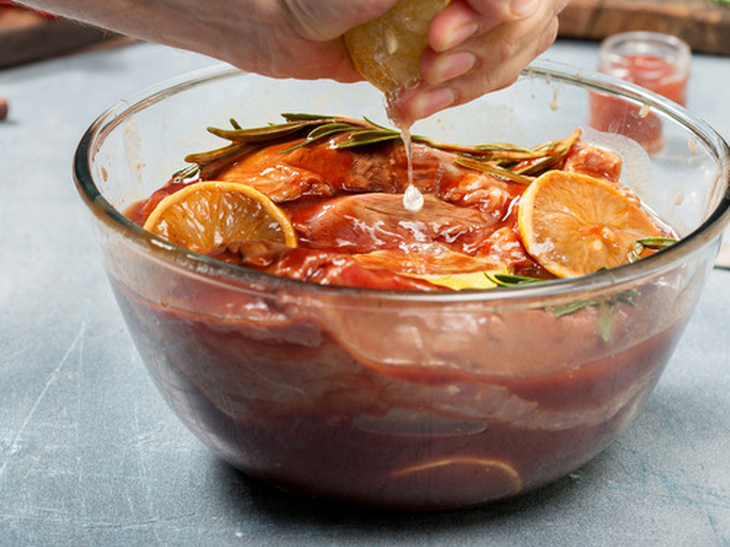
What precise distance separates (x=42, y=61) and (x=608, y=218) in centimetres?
258

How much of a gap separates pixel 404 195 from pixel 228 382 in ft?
1.79

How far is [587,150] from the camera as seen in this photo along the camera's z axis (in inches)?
78.9

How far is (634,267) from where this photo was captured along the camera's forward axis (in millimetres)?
1369

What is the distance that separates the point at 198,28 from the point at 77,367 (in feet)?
2.54

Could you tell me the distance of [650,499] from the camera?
1735 millimetres

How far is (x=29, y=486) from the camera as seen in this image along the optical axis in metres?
1.70

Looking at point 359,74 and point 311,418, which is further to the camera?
point 359,74

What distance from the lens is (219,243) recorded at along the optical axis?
1.70 meters

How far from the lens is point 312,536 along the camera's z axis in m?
1.60

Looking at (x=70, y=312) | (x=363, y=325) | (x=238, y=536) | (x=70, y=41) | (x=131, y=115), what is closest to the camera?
(x=363, y=325)

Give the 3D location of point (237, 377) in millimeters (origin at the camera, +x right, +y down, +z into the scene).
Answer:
(-180, 148, 1442)

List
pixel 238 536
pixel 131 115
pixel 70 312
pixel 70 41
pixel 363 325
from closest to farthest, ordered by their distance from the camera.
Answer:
pixel 363 325
pixel 238 536
pixel 131 115
pixel 70 312
pixel 70 41

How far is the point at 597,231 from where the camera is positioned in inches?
67.3

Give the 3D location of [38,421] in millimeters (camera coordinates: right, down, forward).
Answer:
(-608, 276, 1877)

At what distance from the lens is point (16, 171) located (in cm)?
289

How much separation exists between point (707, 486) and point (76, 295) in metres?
1.39

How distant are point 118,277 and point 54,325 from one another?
0.74m

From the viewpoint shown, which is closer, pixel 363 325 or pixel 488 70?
pixel 363 325

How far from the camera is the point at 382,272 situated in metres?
1.47

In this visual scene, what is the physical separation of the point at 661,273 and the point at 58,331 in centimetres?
131

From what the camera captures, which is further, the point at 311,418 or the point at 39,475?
the point at 39,475

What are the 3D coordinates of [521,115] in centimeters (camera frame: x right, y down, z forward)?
(34, -34, 224)
